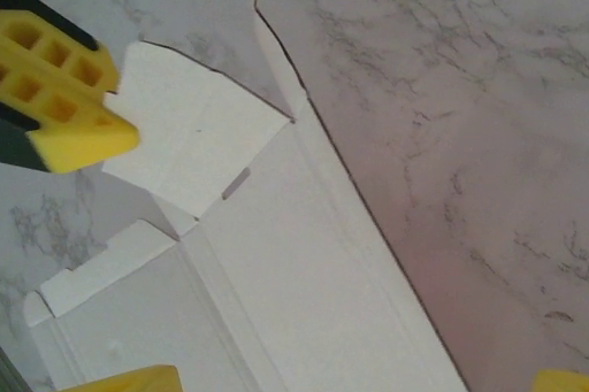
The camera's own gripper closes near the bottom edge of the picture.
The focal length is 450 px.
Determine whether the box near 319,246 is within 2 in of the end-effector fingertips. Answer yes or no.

no

